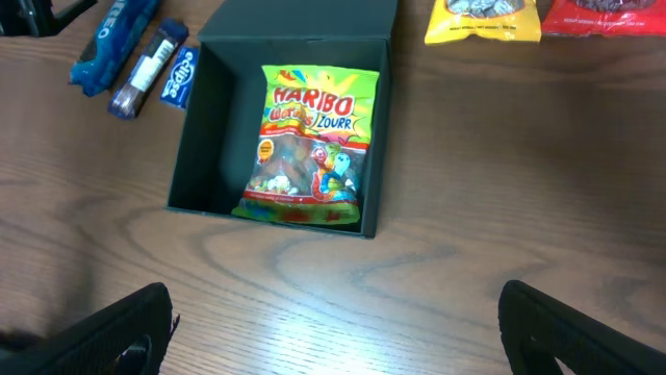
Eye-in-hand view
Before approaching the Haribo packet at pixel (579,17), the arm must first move 239 mm right and 85 mm up.
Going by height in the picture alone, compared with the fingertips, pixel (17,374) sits lower.
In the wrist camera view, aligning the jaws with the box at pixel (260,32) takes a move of 71 mm left and 70 mm up.
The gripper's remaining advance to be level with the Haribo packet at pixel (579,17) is 291 mm.
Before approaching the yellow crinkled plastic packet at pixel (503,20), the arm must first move 173 mm right and 83 mm up.
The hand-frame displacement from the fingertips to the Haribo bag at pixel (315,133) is 18 mm left, 32 mm down and 291 mm forward.
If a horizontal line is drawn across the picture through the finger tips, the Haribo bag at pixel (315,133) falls above it.
